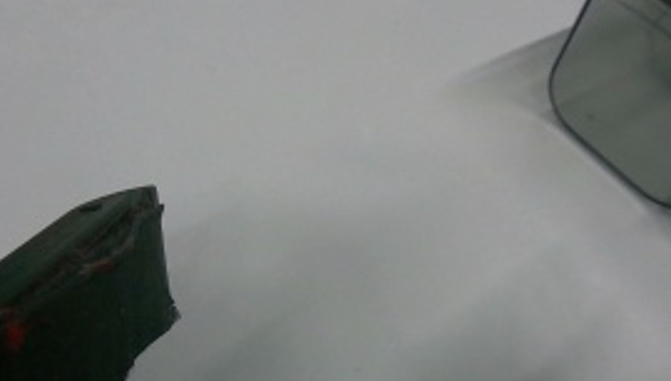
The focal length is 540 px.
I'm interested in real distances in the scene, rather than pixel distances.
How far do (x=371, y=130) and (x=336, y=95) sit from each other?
0.02 meters

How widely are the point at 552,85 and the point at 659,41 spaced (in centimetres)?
3.8

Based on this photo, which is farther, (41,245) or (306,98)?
(306,98)

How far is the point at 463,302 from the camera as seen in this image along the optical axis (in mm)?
128

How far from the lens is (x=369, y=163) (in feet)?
0.50

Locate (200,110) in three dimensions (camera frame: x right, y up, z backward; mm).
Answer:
(-38, 23, -158)

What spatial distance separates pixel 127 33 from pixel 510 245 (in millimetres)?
133

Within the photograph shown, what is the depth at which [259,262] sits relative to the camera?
129 millimetres

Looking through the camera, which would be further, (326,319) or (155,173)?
(155,173)

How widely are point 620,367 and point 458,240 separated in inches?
1.90

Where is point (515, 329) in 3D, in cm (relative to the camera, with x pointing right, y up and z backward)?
(4.3, -3.3, -12.5)

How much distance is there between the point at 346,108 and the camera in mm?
165

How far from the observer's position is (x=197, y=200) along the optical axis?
13.8cm

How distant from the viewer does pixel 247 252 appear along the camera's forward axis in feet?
0.43

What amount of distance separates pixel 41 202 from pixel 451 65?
0.13 m

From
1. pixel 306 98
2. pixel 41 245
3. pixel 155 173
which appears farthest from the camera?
pixel 306 98

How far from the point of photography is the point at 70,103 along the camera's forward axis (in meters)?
0.15

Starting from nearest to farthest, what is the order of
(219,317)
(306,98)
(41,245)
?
1. (41,245)
2. (219,317)
3. (306,98)

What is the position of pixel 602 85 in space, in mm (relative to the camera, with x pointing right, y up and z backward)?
(78, 31, -152)

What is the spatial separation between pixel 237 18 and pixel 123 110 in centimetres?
5.4

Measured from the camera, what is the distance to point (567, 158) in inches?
6.40

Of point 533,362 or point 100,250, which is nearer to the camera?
point 100,250

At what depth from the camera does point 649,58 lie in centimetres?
13.7
